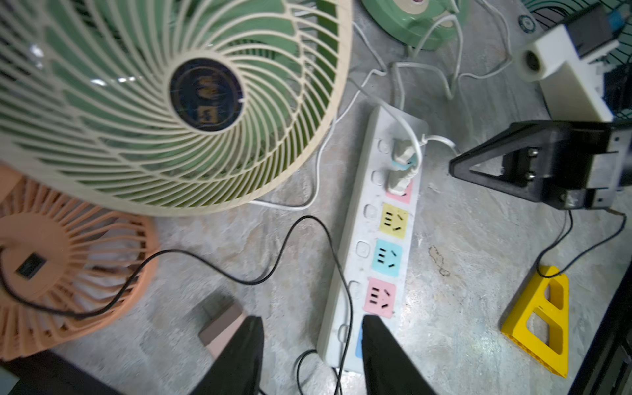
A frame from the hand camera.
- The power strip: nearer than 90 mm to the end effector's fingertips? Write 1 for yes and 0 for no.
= 0
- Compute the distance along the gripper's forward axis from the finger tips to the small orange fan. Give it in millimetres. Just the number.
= 72
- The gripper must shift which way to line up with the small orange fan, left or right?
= left
